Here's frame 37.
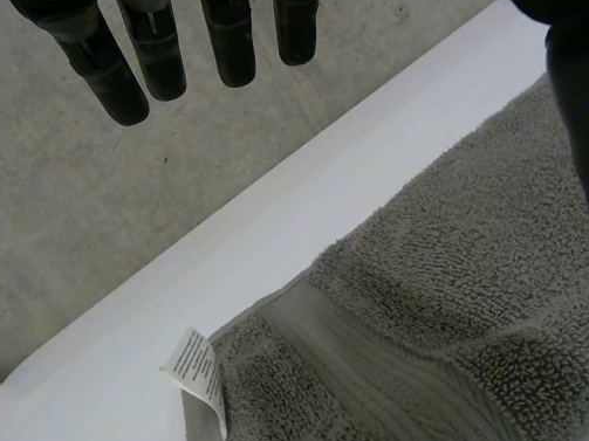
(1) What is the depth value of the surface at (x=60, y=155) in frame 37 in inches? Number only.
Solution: 23.6
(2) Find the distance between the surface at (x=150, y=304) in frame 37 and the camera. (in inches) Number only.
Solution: 19.7
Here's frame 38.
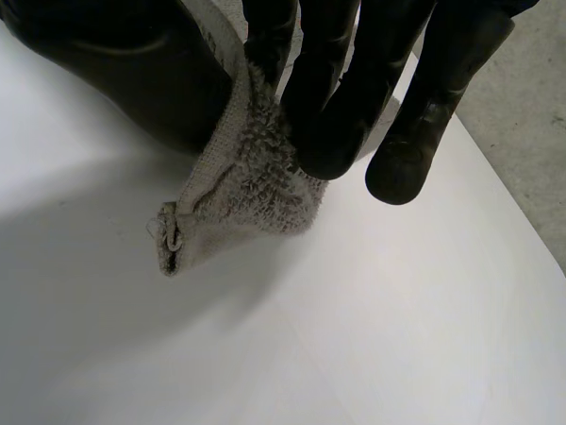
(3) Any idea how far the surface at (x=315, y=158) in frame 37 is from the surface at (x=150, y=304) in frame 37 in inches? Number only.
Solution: 10.6
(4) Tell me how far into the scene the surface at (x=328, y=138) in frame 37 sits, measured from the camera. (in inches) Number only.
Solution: 25.2
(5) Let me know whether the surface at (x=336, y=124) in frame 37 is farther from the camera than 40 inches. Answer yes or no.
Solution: no
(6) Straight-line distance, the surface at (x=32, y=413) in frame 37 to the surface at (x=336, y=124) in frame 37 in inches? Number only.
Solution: 20.2
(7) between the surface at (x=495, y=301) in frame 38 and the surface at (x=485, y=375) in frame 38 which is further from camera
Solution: surface at (x=495, y=301) in frame 38
